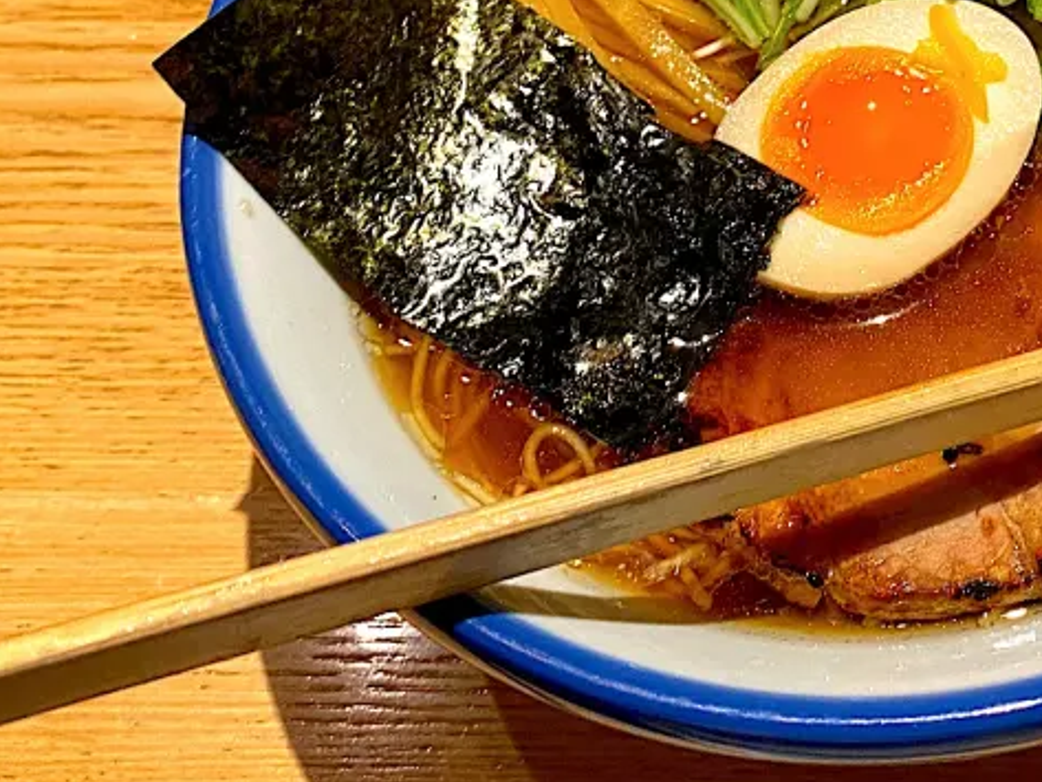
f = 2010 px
**Question:** is the soft-boiled egg half over 20 mm wide
Reply YES or NO.
**Answer:** YES

**Question:** What depth does the camera see the soft-boiled egg half at (millimeters)?
**Answer:** About 339 mm

